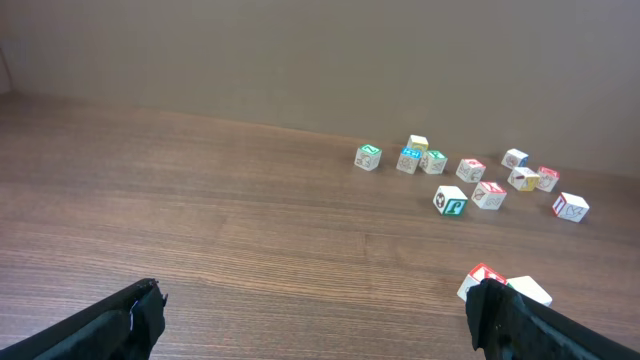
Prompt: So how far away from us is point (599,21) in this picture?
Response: 51.5 centimeters

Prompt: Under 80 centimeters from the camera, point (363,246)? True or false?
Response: True

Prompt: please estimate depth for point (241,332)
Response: 26.2 centimeters

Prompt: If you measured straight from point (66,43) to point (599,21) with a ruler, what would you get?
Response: 88.3 centimeters

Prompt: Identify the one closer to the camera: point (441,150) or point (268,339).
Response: Point (268,339)

